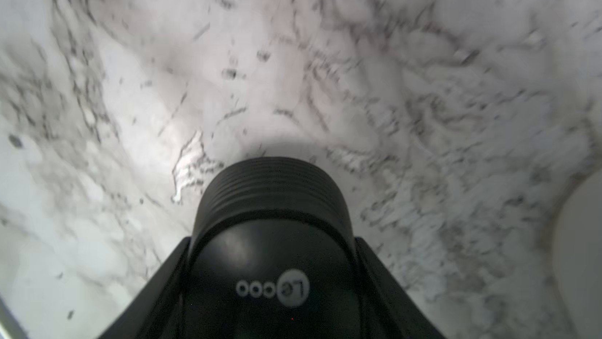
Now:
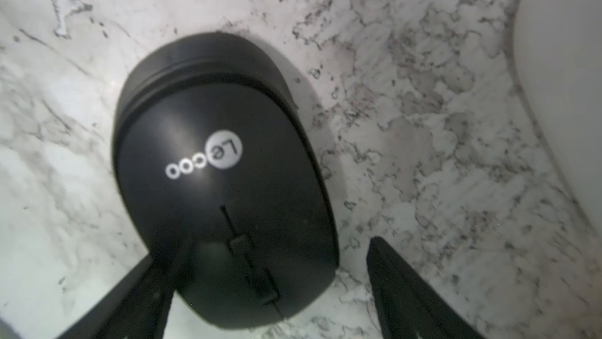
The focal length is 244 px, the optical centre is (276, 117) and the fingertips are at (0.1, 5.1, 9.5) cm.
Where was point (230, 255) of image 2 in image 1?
out of view
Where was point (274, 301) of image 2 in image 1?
out of view
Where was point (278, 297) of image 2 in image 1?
out of view
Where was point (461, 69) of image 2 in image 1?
[502, 258]
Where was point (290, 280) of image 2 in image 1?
out of view
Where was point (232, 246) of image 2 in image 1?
out of view
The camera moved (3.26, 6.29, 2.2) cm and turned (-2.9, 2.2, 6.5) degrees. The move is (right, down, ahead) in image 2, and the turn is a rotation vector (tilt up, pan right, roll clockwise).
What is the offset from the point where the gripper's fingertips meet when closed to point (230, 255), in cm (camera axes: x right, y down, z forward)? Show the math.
Match in image 1: out of view, so can't triangulate
Estimated depth ≈ 7.7 cm
Right of the camera ≈ -1.5 cm
Down from the camera ≈ 4.1 cm
Offset = (right, down, depth) - fingertips = (-1.5, 4.1, 7.7) - (0.1, 5.1, 9.5) = (-1.6, -1.0, -1.8) cm
Between the fingers? maybe
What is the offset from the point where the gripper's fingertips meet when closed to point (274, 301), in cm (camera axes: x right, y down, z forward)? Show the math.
Match in image 1: out of view, so can't triangulate
Estimated depth ≈ 8.3 cm
Right of the camera ≈ -0.1 cm
Down from the camera ≈ 5.9 cm
Offset = (right, down, depth) - fingertips = (-0.1, 5.9, 8.3) - (0.1, 5.1, 9.5) = (-0.2, 0.8, -1.2) cm
Between the fingers? yes
